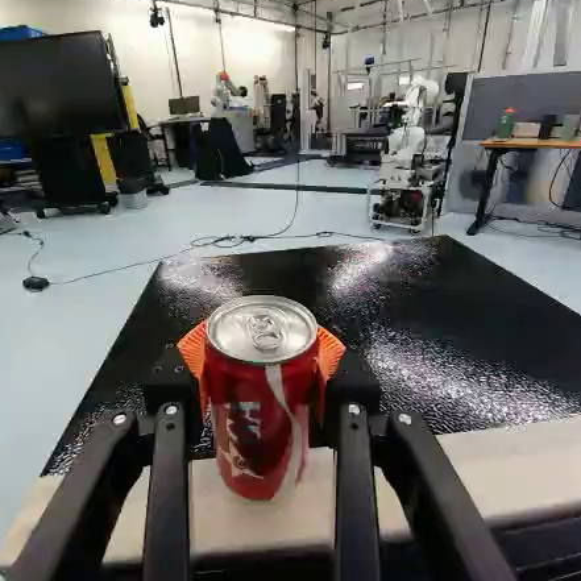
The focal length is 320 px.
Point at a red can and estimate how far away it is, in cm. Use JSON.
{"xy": [260, 369], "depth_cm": 13.7}
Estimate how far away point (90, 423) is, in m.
0.238
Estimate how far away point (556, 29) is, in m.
2.553
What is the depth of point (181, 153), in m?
6.993
